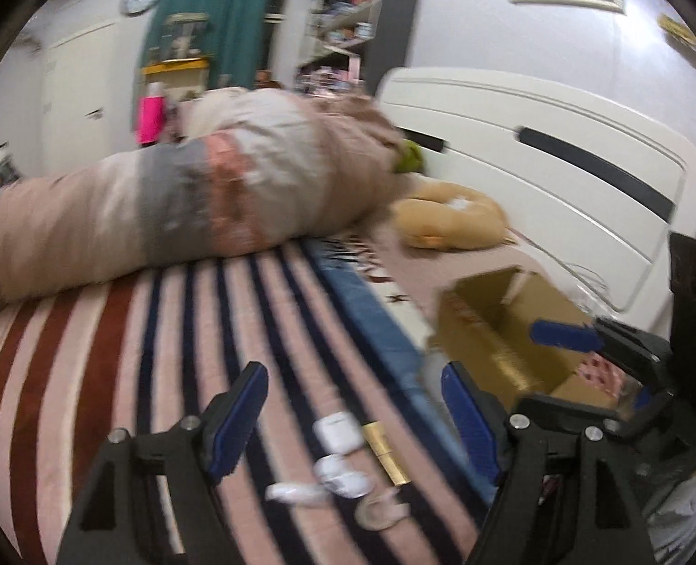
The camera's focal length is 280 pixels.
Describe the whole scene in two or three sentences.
A gripper with dark arms and blue pads reaches over a bed in a bedroom, where a few small white items and a gold-coloured stick-like item lie on the cover. A bunched-up quilt, a tan cushion-like item and an open cardboard container are also on or beside the bed, in front of a white headboard with dark accents. In the background are a white door, a teal curtain and some shelves.

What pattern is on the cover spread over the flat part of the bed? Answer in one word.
Stripes

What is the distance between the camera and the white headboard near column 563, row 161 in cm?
~55.6 centimetres

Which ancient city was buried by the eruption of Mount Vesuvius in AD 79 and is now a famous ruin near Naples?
The city was Pompeii.

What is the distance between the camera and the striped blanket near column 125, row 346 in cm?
~33.9 centimetres

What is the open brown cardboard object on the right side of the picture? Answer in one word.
Box

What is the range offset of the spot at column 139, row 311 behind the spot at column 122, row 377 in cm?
~11.8 centimetres

